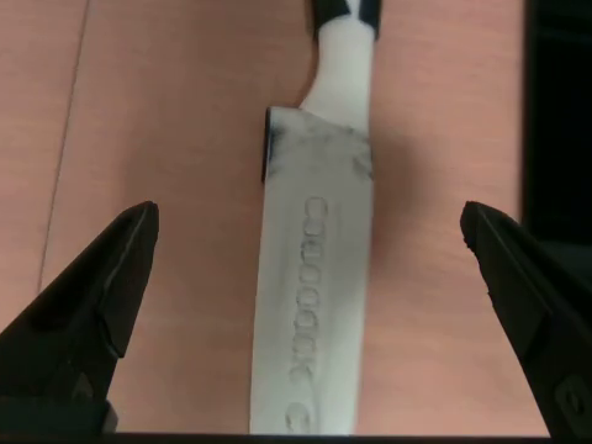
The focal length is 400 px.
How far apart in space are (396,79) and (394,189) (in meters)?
0.059

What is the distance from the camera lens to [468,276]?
0.667 feet

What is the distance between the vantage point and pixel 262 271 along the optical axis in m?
0.177

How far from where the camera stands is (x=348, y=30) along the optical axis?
192 mm

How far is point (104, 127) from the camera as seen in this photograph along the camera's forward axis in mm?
189

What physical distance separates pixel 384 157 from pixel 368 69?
43 mm

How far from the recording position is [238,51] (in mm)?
205

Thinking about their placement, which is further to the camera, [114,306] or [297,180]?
[297,180]

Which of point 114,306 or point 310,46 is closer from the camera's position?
point 114,306

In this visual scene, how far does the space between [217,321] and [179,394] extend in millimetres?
35

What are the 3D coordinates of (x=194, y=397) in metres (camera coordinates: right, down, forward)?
(-0.045, 0.078, 0.177)

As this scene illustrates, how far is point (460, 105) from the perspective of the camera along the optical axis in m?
0.215

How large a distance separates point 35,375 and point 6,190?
0.150m

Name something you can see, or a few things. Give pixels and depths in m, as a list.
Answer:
- blade [315,284]: 0.180 m

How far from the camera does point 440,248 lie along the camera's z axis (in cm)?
20.3

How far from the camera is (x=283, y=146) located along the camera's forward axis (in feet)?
0.600

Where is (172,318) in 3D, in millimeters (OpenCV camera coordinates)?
(-56, 44, 181)
